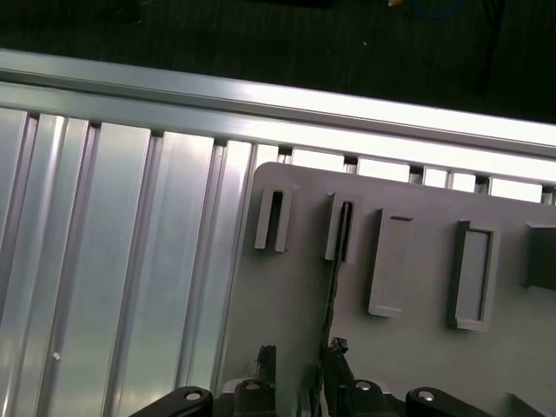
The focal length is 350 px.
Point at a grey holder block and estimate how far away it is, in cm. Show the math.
Pixel: (478, 243)
Edge pixels: (468, 330), (479, 226)
Size in the image = √((479 - 468)² + (330 - 226)²) = 105 px
Real size ≈ 5.6 cm
Distance = focal length × real size / size in the image = 350 × 5.6 / 105 = 18.7 cm
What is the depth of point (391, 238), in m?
0.187
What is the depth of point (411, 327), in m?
0.194
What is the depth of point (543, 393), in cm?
19.1
